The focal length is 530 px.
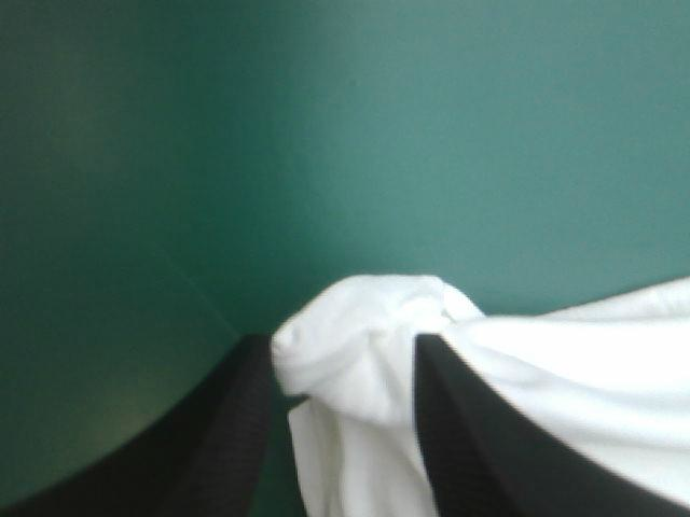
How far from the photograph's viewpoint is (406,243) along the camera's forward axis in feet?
0.715

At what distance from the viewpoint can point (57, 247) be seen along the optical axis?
224 millimetres

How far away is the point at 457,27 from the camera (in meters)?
0.223

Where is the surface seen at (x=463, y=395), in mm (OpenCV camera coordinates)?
(20, 27, 89)

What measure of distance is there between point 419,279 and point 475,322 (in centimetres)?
2.8

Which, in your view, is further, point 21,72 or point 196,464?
point 21,72

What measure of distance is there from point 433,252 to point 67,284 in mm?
152

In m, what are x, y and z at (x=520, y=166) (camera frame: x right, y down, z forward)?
(0.073, -0.027, 0.218)

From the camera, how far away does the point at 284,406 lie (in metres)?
0.210

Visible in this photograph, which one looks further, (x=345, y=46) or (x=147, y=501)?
(x=345, y=46)

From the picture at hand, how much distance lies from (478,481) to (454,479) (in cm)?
1.5

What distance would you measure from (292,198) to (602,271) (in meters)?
0.127

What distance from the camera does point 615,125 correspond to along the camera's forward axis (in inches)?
8.54

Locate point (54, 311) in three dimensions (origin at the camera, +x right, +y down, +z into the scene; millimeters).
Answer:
(-119, 33, 223)

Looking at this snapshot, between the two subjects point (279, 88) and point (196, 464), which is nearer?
point (196, 464)

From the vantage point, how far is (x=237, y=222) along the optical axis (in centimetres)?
22.2

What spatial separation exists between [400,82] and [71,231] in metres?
0.151

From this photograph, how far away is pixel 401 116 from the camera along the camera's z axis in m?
0.222

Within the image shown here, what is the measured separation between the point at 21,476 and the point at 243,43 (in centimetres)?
20.2

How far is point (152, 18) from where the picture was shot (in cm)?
22.8

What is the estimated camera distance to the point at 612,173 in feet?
0.707
